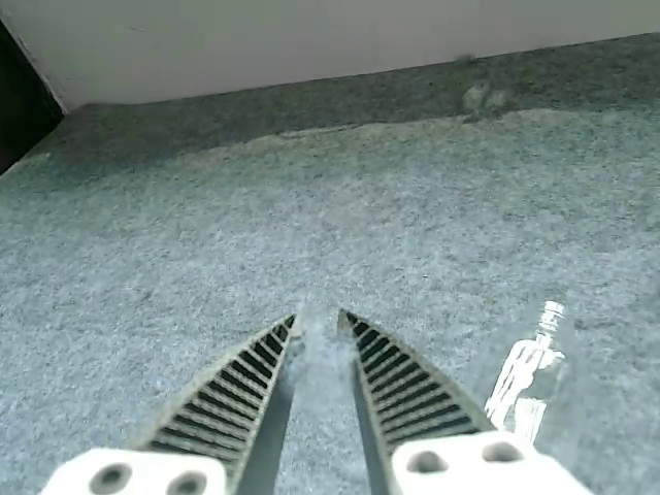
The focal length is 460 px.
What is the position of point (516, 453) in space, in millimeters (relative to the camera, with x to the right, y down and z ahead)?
(30, 33, 75)

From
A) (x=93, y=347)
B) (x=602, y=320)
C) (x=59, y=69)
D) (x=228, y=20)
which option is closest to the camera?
(x=602, y=320)

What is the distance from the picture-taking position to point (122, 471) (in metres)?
0.07

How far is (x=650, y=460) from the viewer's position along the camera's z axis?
171mm

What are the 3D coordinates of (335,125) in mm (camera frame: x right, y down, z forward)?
(4, -102, 390)

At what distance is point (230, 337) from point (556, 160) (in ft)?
0.75

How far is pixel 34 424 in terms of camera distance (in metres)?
0.25

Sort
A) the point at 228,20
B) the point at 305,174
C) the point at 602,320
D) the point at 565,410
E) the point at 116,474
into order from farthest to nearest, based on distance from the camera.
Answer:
the point at 228,20 > the point at 305,174 > the point at 602,320 > the point at 565,410 > the point at 116,474

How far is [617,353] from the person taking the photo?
20.1 centimetres

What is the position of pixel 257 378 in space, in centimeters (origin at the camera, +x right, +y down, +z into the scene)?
(-1.6, 3.0, 10.5)

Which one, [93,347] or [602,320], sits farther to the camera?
[93,347]

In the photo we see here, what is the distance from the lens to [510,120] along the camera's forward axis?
0.34 m

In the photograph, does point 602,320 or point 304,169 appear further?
point 304,169

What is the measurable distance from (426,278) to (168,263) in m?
0.17

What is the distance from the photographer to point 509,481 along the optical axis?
0.224 feet

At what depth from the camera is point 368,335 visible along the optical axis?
0.12 metres

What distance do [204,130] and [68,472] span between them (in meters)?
0.41

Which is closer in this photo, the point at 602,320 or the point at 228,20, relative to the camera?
the point at 602,320

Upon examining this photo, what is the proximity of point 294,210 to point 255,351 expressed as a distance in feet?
0.70

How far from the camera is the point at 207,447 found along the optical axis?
8.4 cm

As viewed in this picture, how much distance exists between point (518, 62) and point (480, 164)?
13.8 centimetres

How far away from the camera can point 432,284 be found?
9.87 inches

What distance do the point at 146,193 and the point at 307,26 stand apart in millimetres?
210
